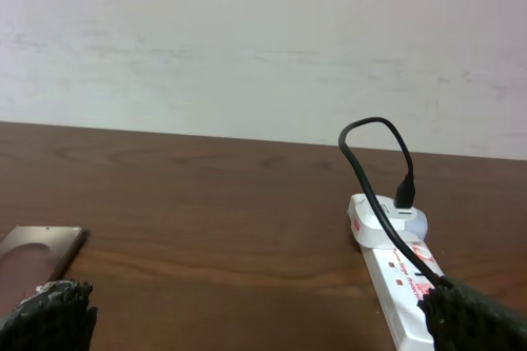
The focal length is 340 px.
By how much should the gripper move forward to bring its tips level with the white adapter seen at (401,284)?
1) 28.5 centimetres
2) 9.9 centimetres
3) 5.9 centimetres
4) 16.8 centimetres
4
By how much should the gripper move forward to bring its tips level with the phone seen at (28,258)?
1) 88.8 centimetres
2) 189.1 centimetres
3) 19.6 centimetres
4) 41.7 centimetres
3
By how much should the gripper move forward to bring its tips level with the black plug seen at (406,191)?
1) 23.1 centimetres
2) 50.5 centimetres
1
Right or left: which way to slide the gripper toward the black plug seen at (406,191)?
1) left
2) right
2
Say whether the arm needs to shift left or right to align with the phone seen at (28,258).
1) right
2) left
2
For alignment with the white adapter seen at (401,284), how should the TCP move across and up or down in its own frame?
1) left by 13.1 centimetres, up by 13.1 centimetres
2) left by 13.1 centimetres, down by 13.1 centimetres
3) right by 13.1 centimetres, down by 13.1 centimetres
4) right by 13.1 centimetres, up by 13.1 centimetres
3
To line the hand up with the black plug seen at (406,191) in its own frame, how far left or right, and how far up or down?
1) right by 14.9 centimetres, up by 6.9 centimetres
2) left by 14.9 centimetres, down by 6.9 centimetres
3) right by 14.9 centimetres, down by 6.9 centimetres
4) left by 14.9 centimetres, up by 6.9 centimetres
3
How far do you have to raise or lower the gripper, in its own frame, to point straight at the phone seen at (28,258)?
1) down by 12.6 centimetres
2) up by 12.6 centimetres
1
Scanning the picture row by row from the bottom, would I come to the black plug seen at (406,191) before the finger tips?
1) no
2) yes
1
